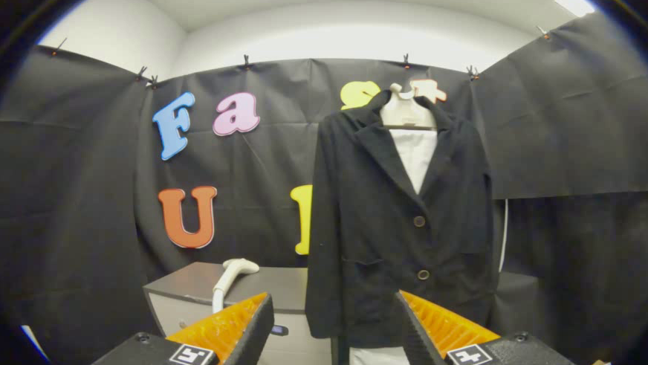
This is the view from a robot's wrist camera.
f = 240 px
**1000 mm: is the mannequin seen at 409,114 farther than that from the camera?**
No.

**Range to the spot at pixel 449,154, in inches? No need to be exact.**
Around 19 in.

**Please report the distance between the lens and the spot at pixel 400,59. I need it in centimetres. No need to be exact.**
Around 110 cm.

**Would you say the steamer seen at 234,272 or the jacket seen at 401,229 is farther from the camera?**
The steamer.

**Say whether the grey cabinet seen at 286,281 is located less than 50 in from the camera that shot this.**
Yes.

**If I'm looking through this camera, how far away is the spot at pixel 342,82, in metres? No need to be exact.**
Around 1.02 m.

